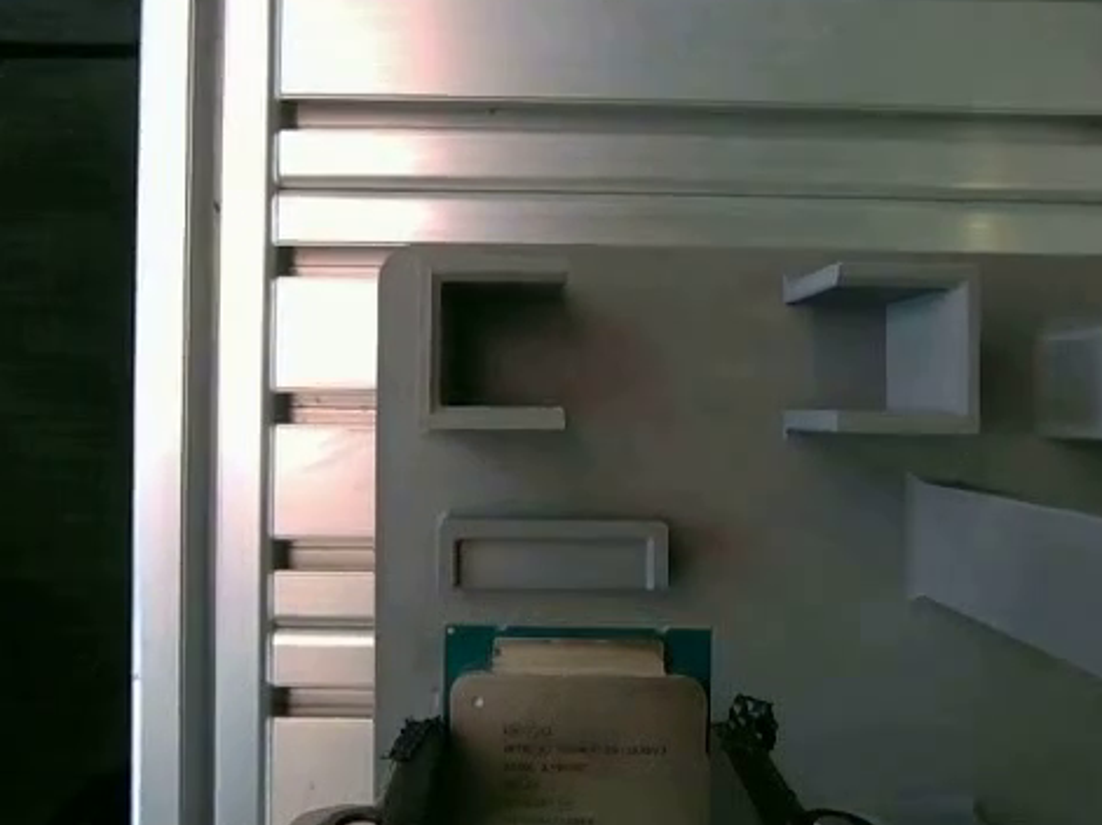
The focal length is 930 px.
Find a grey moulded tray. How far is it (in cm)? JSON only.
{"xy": [894, 329], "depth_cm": 24.1}
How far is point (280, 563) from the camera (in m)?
0.25
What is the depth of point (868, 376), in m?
0.25
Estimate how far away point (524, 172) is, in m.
0.25
